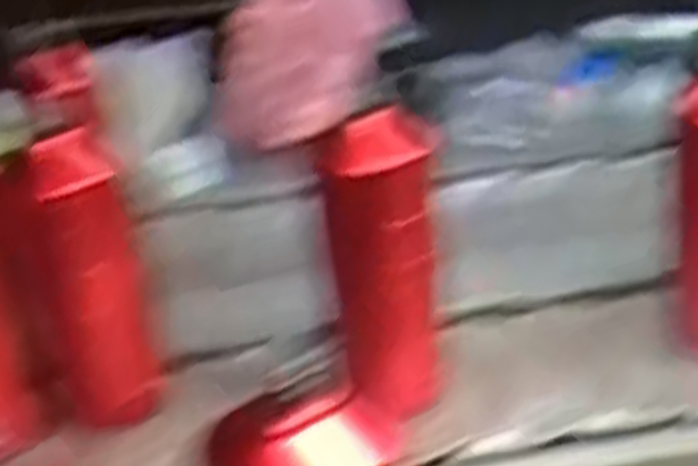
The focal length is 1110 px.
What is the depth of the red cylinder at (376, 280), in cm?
70.6
